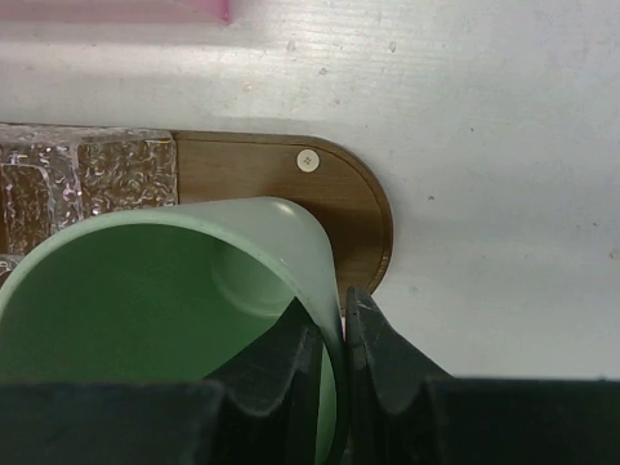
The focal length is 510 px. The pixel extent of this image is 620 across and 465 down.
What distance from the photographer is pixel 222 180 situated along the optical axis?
264 mm

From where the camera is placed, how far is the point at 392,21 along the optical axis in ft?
0.839

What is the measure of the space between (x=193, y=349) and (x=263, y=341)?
101mm

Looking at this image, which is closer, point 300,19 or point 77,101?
point 300,19

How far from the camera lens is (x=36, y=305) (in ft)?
0.426

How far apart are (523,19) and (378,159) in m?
0.100

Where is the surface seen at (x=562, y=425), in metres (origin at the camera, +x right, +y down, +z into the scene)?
(0.016, 0.012, 0.031)

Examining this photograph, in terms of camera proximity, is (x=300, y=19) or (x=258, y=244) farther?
(x=300, y=19)

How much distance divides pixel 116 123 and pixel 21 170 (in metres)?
0.056

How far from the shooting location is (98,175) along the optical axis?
210 mm

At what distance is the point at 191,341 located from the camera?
0.630ft

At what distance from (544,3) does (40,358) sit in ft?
0.844

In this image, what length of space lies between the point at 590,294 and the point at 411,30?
0.170 meters

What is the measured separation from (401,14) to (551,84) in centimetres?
8.3

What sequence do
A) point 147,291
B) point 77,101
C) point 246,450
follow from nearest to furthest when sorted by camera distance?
1. point 246,450
2. point 147,291
3. point 77,101

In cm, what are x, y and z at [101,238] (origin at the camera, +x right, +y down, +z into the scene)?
(-5.6, 0.2, 14.0)

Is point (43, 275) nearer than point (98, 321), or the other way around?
point (43, 275)

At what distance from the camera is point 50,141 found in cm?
19.0

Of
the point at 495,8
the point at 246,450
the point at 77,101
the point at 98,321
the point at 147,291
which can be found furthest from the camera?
the point at 77,101

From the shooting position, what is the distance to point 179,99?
0.941 feet

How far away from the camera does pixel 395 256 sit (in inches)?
11.11

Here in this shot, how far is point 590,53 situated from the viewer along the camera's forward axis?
0.240 meters

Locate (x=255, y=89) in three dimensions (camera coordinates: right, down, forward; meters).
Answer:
(-0.029, -0.078, 0.277)
